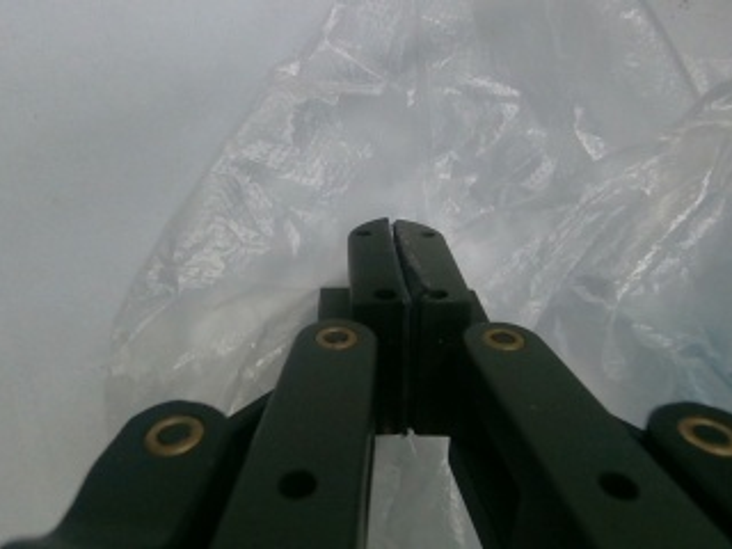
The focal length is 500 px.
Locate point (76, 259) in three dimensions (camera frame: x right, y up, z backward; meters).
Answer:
(-0.059, 0.003, -0.099)

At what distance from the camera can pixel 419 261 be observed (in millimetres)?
93

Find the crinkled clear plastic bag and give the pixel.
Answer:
(513, 172)

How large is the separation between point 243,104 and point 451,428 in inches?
3.79

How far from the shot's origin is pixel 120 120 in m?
0.115

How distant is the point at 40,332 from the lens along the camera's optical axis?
0.091 meters

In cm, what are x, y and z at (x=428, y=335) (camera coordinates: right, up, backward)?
(1.0, -1.0, -8.1)

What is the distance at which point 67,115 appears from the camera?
0.111 metres

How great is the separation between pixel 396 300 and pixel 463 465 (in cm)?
2.8

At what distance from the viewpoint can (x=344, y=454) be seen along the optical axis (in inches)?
2.16

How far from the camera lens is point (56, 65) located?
0.381 feet

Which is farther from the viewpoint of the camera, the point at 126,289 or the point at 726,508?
the point at 126,289

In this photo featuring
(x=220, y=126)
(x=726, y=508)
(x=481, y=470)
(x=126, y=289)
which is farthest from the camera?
(x=220, y=126)

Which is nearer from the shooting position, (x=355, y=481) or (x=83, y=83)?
(x=355, y=481)

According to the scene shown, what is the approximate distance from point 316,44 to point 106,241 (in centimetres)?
8.6

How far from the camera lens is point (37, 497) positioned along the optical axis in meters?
0.080

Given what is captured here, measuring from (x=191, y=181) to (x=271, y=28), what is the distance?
5.7 cm

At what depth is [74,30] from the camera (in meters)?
0.122
